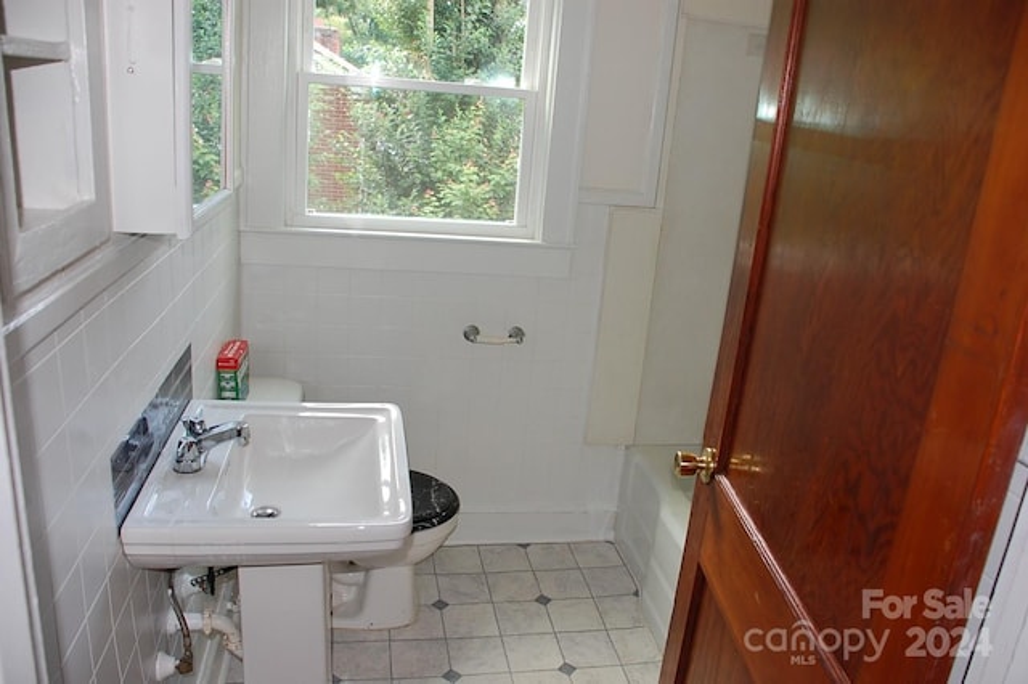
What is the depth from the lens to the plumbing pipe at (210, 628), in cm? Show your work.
Opposite edges: (184, 614), (242, 648)
Real span parallel to the image plane ~ 13.6 cm
Span in pixels = sqrt((242 - 184)**2 + (648 - 614)**2) = 67 px
Focal length ~ 780 px
Depth = focal length * real span / span in pixels = 780 * 13.6 / 67 = 158.3 cm
